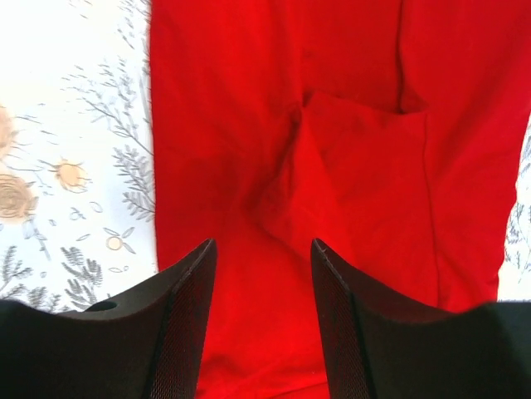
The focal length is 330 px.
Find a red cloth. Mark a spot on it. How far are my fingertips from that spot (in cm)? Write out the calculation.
Where the fingertips would meet: pixel (262, 245), depth ≈ 14.9 cm
Red cloth: pixel (358, 125), depth ≈ 18.9 cm
Ahead = object depth - fingertip depth = 18.9 - 14.9 = 4.0 cm
Right of the fingertips ≈ 5.5 cm
Down from the fingertips ≈ -6.4 cm
Straight-line distance = √(ahead² + right² + down²) = √(4.0² + 5.5² + (-6.4)²) = 9.3 cm
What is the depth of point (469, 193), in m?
0.224
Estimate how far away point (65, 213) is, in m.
0.195
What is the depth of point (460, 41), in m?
0.196
